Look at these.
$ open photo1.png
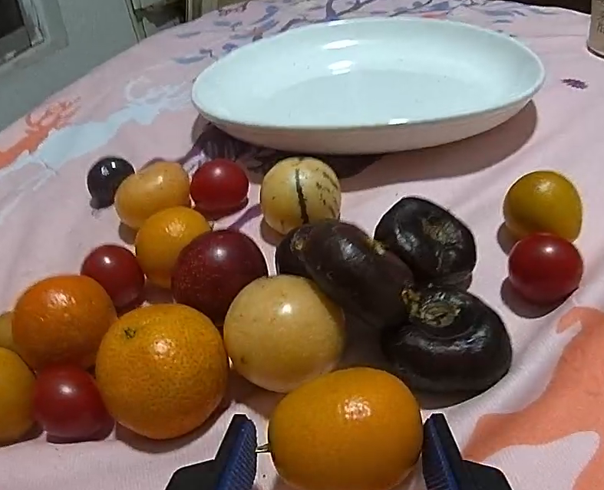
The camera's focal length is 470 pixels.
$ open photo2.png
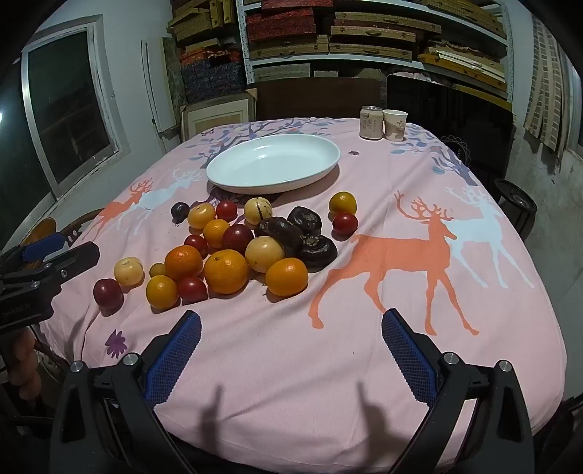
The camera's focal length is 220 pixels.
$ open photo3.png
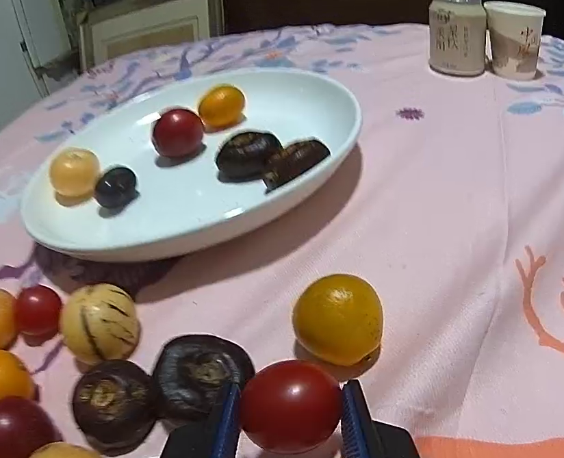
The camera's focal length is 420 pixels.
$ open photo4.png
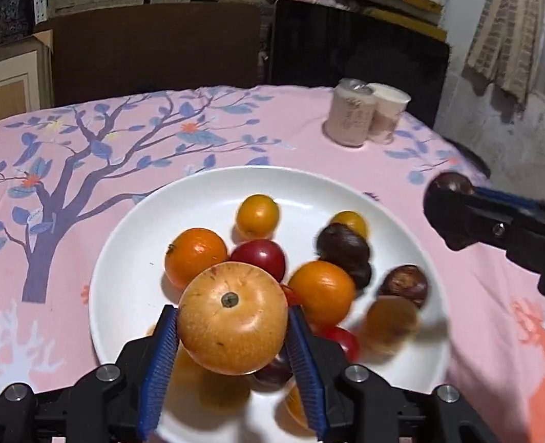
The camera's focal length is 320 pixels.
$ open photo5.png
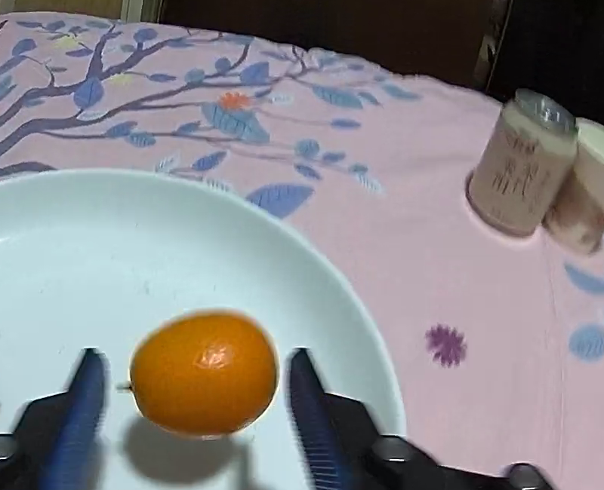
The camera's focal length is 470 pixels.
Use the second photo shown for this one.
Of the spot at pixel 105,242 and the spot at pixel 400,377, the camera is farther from the spot at pixel 105,242.
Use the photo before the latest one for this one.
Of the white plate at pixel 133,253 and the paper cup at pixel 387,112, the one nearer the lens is the white plate.
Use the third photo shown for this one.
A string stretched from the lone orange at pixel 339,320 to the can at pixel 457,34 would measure 38 centimetres.
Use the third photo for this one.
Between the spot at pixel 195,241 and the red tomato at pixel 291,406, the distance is 11 centimetres.
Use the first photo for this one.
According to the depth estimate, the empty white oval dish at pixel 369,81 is 36 centimetres from the camera.
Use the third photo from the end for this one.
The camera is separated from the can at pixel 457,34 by 39 centimetres.
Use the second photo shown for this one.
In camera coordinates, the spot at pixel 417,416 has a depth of 11 centimetres.
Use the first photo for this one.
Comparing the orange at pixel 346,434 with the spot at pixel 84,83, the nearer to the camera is the orange at pixel 346,434.
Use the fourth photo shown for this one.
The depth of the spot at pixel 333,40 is 114 centimetres.
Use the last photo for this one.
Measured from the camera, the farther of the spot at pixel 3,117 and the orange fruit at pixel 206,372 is the spot at pixel 3,117.
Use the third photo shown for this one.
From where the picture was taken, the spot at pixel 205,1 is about 127 centimetres away.
